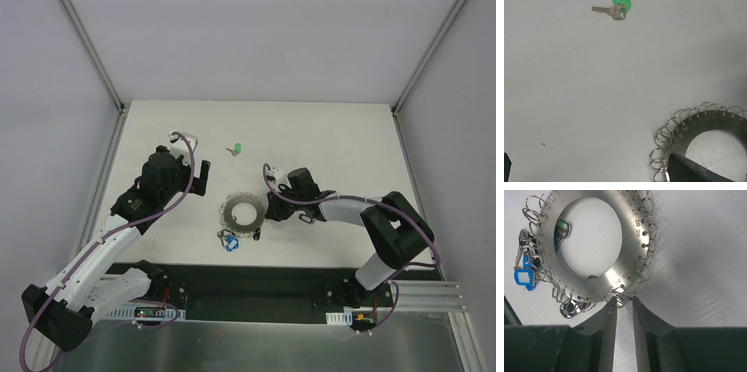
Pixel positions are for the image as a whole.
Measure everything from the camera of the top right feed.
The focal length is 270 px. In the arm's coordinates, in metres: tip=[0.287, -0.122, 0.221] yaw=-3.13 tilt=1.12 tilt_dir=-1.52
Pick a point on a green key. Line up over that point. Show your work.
Green key: pixel (618, 1)
Where the gripper would land: (603, 178)
Gap right in the picture ≈ 0.026 m
Gap up in the picture ≈ 0.260 m
Picture right, in the arm's axes = (cos(yaw), sin(yaw)) = (cos(-3.13), sin(-3.13)) = (-1.000, -0.012)
Picture up, in the arm's axes = (-sin(yaw), cos(yaw)) = (0.012, -1.000)
Move = gap right × picture right + gap up × picture up = 0.026 × (-1.000, -0.012) + 0.260 × (0.012, -1.000) = (-0.023, -0.260) m
New position = tip + move = (0.287, -0.122) + (-0.023, -0.260) = (0.264, -0.382) m
Length of the move = √((-0.023)² + (-0.260)²) = 0.261 m
Lined up to begin with (within 0.02 m)? 0.261 ≥ 0.02, so no
